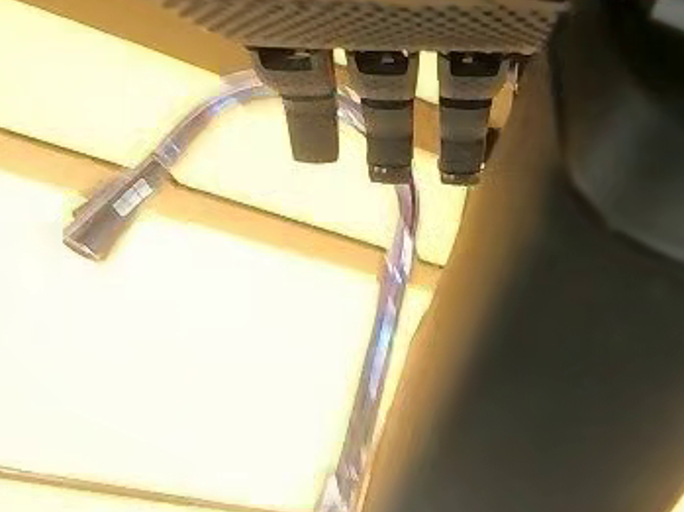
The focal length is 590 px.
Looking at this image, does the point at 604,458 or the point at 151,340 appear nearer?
the point at 604,458

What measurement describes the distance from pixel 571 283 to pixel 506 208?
0.036 feet

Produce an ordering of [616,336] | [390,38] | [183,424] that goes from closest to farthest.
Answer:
[616,336] → [390,38] → [183,424]

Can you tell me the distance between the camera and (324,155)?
183mm

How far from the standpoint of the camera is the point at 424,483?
85 millimetres

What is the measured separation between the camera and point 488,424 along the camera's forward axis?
0.236 feet

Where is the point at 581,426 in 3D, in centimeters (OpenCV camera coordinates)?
(2.7, 2.0, 6.5)

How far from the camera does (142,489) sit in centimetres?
44.0

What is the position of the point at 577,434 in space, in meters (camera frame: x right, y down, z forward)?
(0.027, 0.021, 0.066)

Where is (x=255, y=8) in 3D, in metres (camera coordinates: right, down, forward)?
(-0.011, -0.031, 0.078)

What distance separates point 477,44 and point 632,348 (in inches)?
1.79

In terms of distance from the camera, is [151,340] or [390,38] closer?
[390,38]

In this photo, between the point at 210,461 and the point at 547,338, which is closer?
the point at 547,338

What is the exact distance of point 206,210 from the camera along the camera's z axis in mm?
481

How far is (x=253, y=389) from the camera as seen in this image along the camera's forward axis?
1.538 feet

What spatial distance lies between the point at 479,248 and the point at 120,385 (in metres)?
0.426

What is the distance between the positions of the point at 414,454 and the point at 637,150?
5.4 cm

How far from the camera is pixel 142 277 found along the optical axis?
1.529ft

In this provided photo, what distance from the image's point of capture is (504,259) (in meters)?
0.063

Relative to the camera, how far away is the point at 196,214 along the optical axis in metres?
0.480

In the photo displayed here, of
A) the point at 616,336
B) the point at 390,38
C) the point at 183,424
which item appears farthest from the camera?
the point at 183,424

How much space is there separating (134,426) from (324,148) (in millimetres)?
333

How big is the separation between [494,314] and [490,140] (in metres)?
0.078
